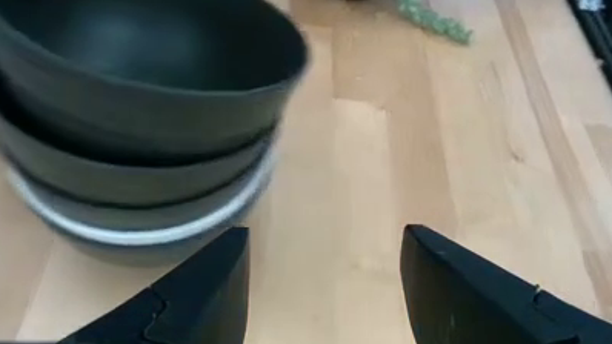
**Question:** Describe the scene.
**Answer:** A stack of dark bowls sits on a light wooden surface at the left, with a pale rim visible lower in the stack. Two black gripper fingers reach in from the bottom edge. Part of something green and bumpy is at the top, and something dark is at the top right corner.

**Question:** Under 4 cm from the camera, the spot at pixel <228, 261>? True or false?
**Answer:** false

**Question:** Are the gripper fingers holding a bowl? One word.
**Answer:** No

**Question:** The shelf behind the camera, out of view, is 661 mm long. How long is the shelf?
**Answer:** The shelf is 661 mm long.

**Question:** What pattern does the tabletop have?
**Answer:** The tabletop has a light wood grain with joined planks in slightly different shades.

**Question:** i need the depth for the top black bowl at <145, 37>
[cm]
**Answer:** 28.4

